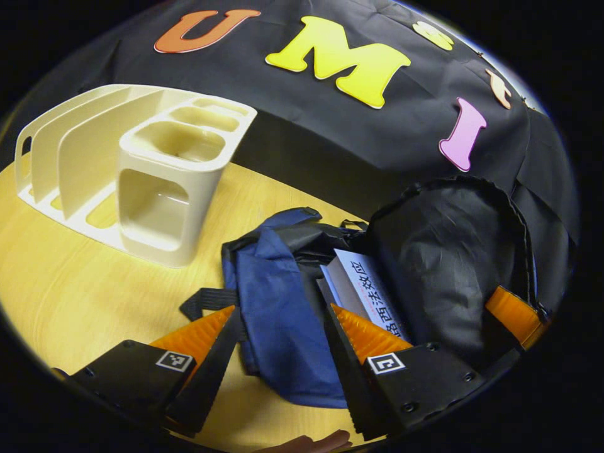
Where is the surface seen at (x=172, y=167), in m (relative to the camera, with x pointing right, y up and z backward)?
(-0.091, 0.049, -0.114)

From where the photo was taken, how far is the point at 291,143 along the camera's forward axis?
467 millimetres

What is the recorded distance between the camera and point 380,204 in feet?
1.955

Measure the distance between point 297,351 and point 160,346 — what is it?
13.8 cm

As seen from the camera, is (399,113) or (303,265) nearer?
(303,265)

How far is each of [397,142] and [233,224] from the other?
0.481 m

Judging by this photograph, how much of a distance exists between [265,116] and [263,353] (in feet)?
1.721

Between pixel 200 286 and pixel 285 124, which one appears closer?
pixel 200 286

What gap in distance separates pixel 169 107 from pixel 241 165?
0.282 m

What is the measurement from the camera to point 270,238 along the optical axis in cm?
24.5

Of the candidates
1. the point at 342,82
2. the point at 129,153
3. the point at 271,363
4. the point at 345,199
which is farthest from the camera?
the point at 345,199

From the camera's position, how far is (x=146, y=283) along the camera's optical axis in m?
0.145

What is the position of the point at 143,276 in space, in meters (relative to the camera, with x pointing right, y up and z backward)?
(-0.159, -0.057, -0.148)

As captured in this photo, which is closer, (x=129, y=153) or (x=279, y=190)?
(x=129, y=153)

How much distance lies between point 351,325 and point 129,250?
229 mm

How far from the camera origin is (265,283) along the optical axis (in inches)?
8.21

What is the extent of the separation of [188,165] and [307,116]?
0.413 meters

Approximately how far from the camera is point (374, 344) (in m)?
0.086

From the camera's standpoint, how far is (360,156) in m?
0.490

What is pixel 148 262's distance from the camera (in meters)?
0.164

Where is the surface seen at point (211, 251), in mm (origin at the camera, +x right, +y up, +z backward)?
(-113, -36, -230)

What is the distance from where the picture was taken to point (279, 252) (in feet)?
0.783

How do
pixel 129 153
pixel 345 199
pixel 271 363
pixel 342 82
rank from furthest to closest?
pixel 345 199 → pixel 342 82 → pixel 271 363 → pixel 129 153
